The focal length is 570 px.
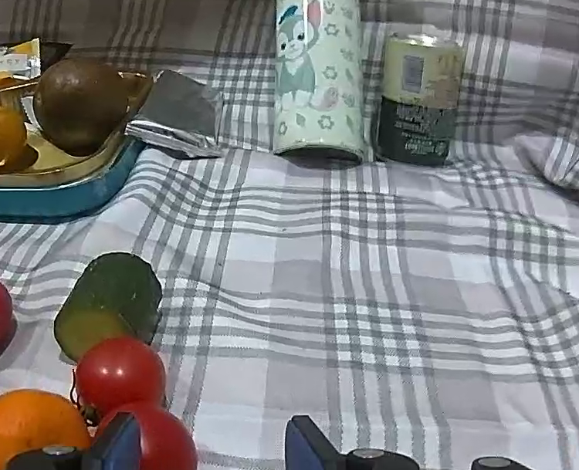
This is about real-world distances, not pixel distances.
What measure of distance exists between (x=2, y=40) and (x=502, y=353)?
48.5 centimetres

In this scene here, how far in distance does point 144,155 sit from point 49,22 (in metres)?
0.22

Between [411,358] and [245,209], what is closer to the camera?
[411,358]

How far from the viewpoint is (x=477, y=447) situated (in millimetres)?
209

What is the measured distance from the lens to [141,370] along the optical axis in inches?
7.76

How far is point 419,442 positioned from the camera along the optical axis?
209 mm

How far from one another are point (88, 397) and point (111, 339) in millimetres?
24

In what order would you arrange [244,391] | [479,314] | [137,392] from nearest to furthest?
[137,392]
[244,391]
[479,314]

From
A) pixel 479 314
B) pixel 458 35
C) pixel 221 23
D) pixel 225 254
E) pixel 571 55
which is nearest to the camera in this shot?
pixel 479 314

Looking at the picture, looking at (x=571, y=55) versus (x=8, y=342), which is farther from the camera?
(x=571, y=55)

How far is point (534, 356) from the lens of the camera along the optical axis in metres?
0.26

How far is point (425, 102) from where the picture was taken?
398 millimetres

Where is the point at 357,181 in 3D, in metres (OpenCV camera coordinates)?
(0.046, -0.036, 0.382)

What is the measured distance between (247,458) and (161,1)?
405mm

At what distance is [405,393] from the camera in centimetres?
23.0

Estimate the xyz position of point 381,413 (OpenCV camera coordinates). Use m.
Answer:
(0.038, 0.070, 0.221)

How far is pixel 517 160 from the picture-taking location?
0.44 meters

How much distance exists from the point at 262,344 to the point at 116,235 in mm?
100

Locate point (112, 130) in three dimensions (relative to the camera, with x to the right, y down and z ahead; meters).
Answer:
(-0.113, -0.070, 0.358)

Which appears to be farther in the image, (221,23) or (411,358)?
(221,23)

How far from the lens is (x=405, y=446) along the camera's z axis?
0.680ft

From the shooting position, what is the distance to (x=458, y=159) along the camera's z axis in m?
0.43

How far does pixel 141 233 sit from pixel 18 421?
0.15 m
